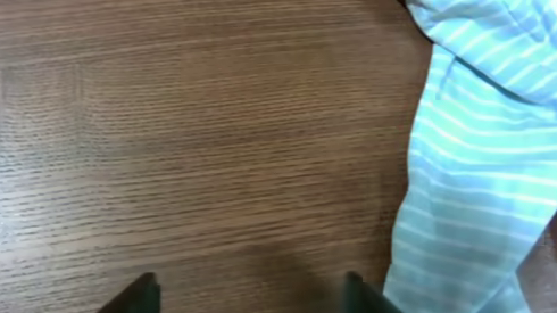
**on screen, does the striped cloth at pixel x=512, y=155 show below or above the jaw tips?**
above

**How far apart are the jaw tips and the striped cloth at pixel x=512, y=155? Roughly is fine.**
19 cm

